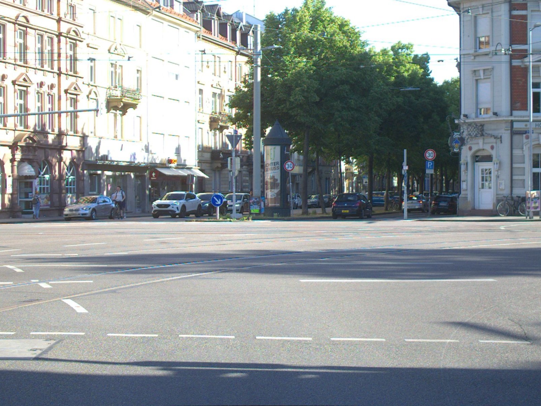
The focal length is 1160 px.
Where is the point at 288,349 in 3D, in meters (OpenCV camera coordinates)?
(0.16, 1.28, 10.20)

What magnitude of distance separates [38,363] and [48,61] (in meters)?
63.4

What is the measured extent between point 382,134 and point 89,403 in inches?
2679

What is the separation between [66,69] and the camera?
72628mm

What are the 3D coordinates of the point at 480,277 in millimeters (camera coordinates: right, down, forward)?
(3241, 1132, 17878)

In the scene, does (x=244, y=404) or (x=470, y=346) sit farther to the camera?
(x=470, y=346)

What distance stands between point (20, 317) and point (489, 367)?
17.0 ft

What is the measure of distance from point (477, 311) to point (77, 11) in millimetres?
63791

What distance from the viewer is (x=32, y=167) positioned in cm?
6821

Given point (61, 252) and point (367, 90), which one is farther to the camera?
point (367, 90)

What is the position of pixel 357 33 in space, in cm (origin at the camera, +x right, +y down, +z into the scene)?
(540, -1035, 7142)

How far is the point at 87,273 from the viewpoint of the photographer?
1794 cm

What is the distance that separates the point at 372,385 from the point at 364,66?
202 feet

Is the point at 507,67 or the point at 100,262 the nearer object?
the point at 100,262

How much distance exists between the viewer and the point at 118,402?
25.5 ft

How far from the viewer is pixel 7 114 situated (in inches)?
2279

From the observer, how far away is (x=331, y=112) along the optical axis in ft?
226

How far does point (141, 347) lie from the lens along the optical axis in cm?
1018

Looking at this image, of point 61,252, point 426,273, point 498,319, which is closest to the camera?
point 498,319

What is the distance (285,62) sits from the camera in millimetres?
67690

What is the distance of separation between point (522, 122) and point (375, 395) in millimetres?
50974

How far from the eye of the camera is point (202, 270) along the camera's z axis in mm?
18755

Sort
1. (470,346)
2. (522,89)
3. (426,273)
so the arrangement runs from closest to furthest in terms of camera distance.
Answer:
(470,346) → (426,273) → (522,89)
